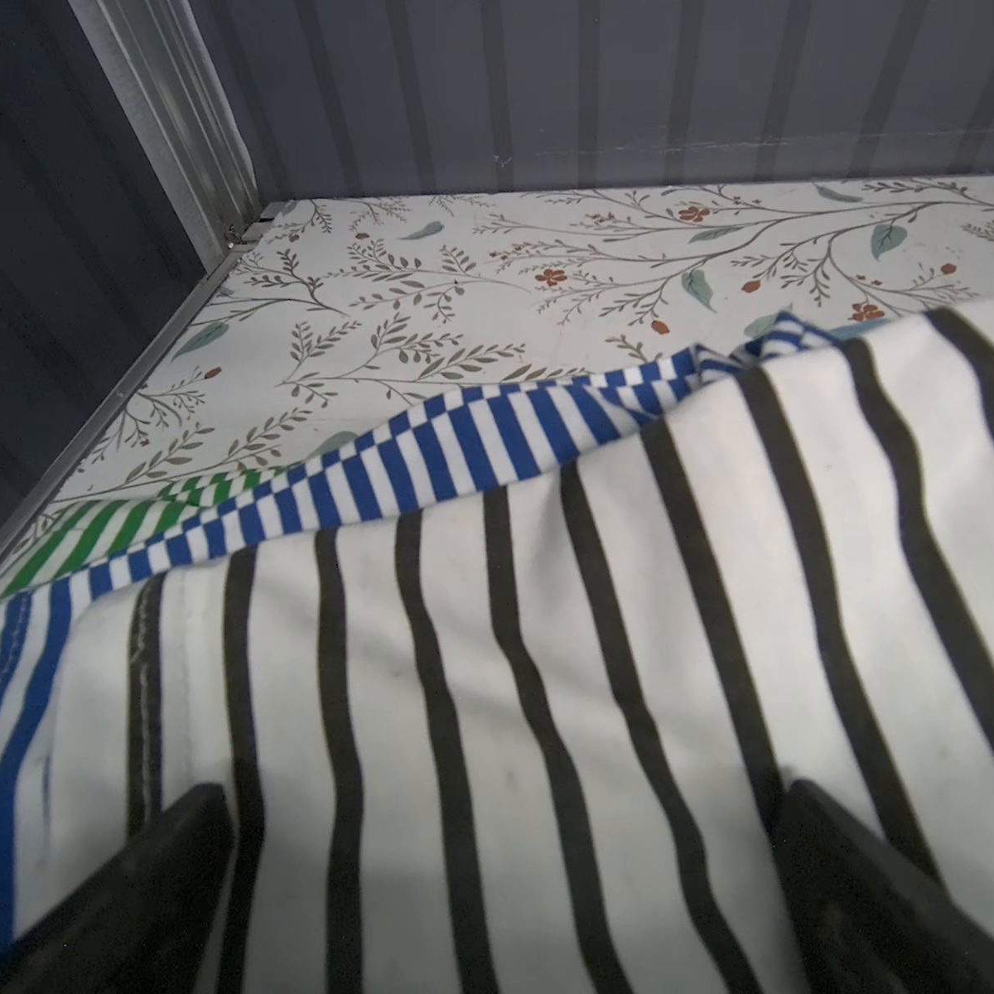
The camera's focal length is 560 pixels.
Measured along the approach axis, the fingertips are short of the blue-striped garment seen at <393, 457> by 5.6 cm.
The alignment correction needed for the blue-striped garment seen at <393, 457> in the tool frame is 2.4 cm to the left and 3.7 cm up.
